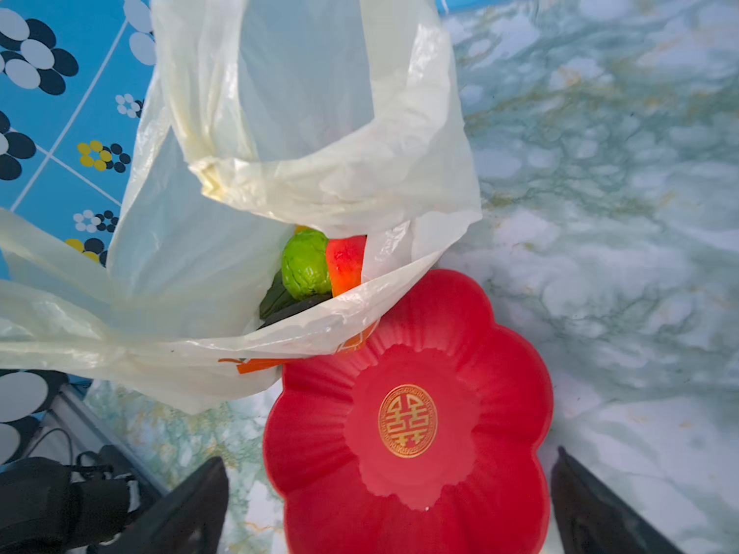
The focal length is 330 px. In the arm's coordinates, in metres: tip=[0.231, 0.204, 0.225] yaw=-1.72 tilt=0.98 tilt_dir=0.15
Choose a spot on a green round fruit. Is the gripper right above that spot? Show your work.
Green round fruit: pixel (307, 283)
Spot straight below the gripper: (486, 462)
Error right in the image ≈ -0.137 m
Error up in the image ≈ 0.145 m
Image right, in the arm's axes = (cos(yaw), sin(yaw)) = (cos(-1.72), sin(-1.72)) = (-0.149, -0.989)
Image up, in the arm's axes = (-sin(yaw), cos(yaw)) = (0.989, -0.149)
Move = error right × image right + error up × image up = -0.137 × (-0.149, -0.989) + 0.145 × (0.989, -0.149) = (0.164, 0.114) m
Goal = tip + move = (0.231, 0.204) + (0.164, 0.114) = (0.395, 0.318) m
Length of the move = √(0.164² + 0.114²) = 0.200 m
Lined up (within 0.02 m)? 0.200 ≥ 0.02, so no
